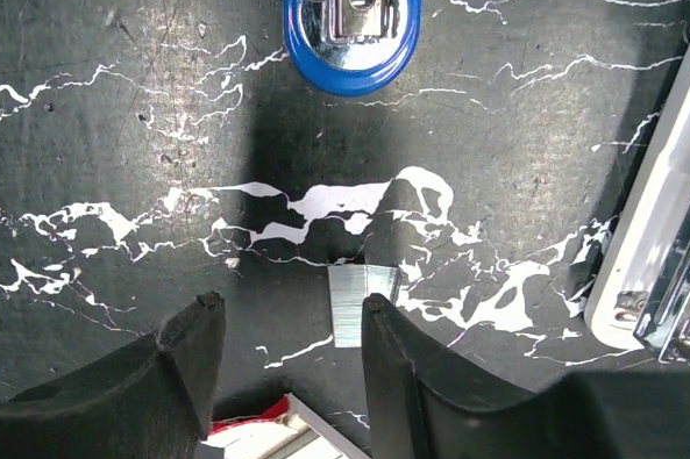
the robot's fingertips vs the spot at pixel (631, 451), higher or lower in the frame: higher
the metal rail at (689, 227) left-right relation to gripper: right
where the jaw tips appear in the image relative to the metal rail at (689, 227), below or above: below
